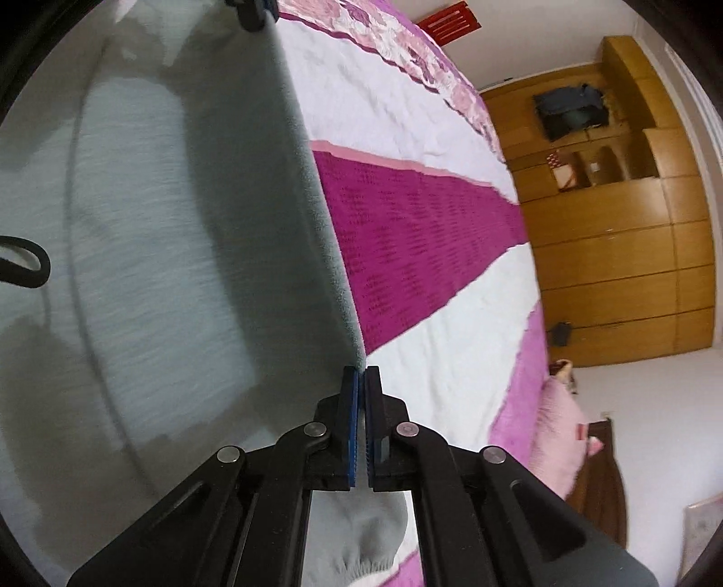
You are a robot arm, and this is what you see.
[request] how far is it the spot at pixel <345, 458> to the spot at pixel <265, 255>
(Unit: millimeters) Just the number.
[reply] 109
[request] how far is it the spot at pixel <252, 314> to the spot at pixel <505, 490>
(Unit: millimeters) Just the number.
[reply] 136
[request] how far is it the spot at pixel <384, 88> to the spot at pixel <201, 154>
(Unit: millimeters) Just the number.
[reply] 288
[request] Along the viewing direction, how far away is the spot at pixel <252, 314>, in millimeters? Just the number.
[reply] 141
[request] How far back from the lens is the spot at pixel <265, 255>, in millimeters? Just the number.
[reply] 141
